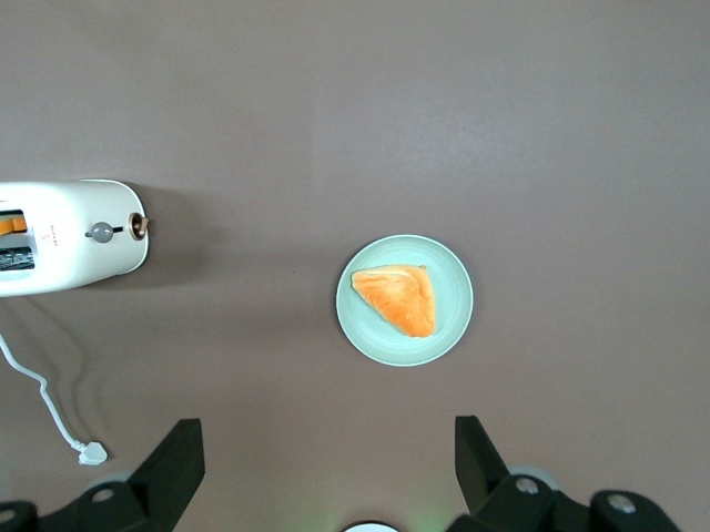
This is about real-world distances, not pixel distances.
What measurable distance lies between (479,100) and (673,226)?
34.5 centimetres

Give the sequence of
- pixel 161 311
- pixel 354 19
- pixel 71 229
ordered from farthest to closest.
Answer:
pixel 161 311 → pixel 354 19 → pixel 71 229

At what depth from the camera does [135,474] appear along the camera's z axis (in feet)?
0.340

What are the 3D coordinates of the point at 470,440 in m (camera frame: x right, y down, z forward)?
(0.031, 0.049, 0.120)

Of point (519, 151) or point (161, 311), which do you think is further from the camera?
point (161, 311)

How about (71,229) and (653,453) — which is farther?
(653,453)

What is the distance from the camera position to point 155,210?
628 millimetres

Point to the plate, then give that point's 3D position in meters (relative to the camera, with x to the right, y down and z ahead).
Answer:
(383, 338), at (0.035, 0.108, 0.649)

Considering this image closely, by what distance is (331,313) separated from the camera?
65.3 centimetres

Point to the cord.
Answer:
(53, 412)

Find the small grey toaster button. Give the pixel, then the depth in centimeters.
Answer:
(101, 232), 48.8 centimeters

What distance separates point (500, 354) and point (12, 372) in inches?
30.47

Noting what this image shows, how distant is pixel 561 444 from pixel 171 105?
79.5cm

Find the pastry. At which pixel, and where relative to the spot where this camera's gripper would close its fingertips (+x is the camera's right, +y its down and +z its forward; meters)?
(399,299), offset (0.067, -0.007, 0.454)

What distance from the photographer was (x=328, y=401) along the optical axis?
67.9cm

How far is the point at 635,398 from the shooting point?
2.212 ft

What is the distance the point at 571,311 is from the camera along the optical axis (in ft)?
2.131

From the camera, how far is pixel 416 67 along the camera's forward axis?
590 millimetres

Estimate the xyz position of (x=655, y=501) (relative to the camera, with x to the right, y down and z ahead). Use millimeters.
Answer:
(492, 392, 707)

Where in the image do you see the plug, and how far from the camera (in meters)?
[91, 452], 0.682 meters

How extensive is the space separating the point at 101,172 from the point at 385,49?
445 mm

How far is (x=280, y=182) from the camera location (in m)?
0.619
